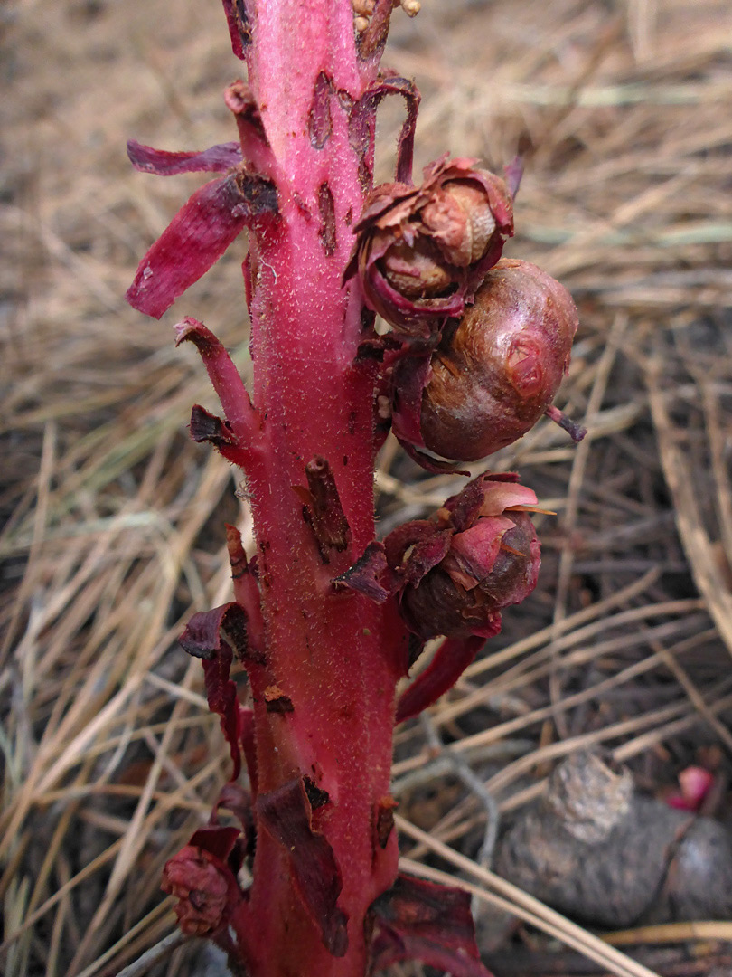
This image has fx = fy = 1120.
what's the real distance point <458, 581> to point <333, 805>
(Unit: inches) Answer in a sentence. Measured in 3D, the distance from point <458, 581> to point <333, 805> is 1 inch.
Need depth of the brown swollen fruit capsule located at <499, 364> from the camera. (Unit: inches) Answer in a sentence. The distance from the camera to the brown swollen fruit capsule located at <499, 364> is 3 inches.
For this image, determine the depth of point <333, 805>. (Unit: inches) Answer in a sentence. Judging by eye, point <333, 805> is 4 inches from the camera.
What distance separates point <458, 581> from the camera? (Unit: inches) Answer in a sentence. The distance from the camera to point <458, 581> comes out to 4 inches.
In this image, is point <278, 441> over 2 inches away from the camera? Yes
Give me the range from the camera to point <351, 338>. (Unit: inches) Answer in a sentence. Point <351, 338> sits 4 inches from the camera.
